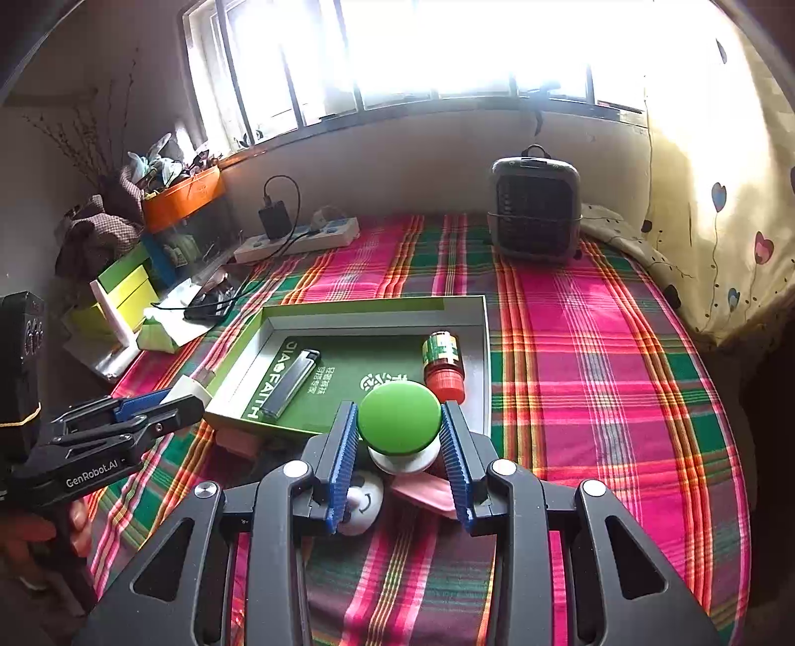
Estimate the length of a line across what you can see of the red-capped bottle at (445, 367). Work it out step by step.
True size ≈ 2.9 cm
Edges: (423, 368), (462, 367)
Size in pixels = sqrt((462 - 423)^2 + (368 - 367)^2) = 39 px
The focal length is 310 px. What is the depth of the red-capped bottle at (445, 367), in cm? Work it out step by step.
Depth = focal length * true size / size in pixels = 310 * 2.9 / 39 = 23.1 cm
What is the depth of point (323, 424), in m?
0.235
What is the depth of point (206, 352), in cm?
34.5
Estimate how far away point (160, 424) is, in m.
0.134
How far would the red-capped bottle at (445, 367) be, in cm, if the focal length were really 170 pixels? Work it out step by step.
Depth = focal length * true size / size in pixels = 170 * 2.9 / 39 = 12.6 cm
